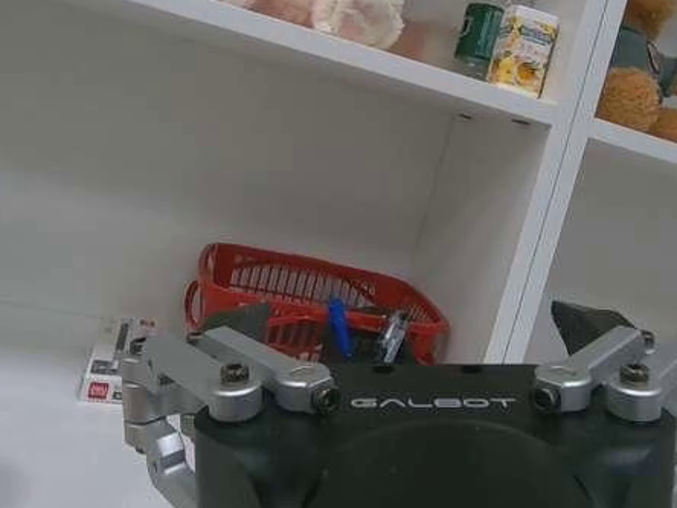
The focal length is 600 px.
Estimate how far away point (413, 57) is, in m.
0.651
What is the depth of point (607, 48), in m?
0.517
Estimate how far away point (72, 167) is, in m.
0.644
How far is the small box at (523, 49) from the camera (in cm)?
54.6
